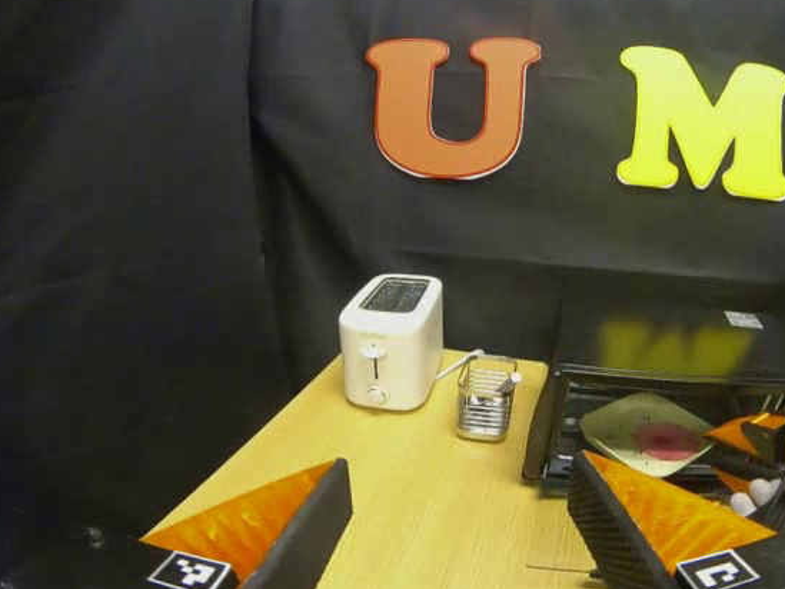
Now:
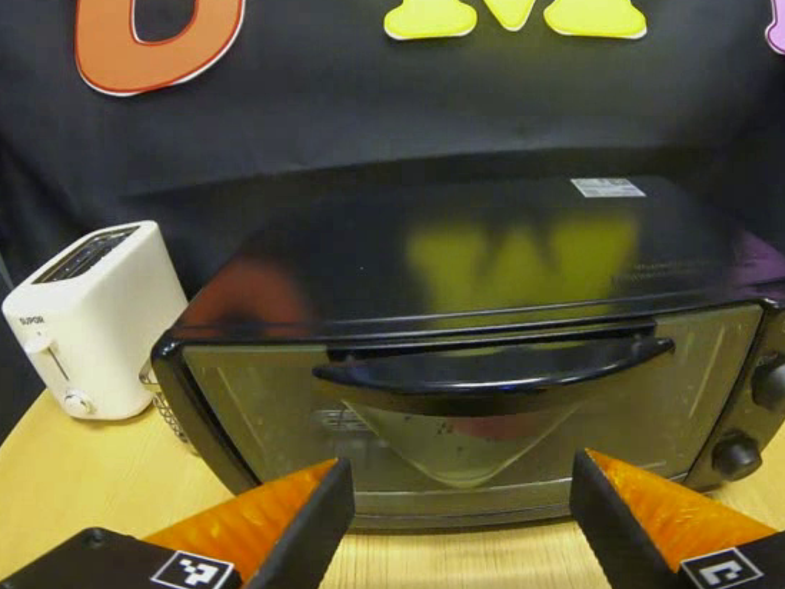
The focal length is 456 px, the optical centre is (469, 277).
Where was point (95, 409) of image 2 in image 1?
[386, 401]
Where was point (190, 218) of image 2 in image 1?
[452, 279]
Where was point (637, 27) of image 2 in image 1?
[782, 192]
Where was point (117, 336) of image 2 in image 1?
[422, 357]
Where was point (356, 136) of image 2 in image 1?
[586, 247]
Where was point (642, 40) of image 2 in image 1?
[784, 202]
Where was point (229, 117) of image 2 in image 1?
[499, 215]
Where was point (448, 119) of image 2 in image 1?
[648, 246]
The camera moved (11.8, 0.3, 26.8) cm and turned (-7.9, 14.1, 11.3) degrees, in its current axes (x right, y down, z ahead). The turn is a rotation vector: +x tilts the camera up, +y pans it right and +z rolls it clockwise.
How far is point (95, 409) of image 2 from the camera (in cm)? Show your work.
Same point in image 1: (386, 401)
Lens distortion: too large to triangulate
Depth by eye ≈ 30.1 cm
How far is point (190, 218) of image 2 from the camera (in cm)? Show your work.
Same point in image 1: (452, 279)
Lens distortion: too large to triangulate
Depth by eye ≈ 50.0 cm
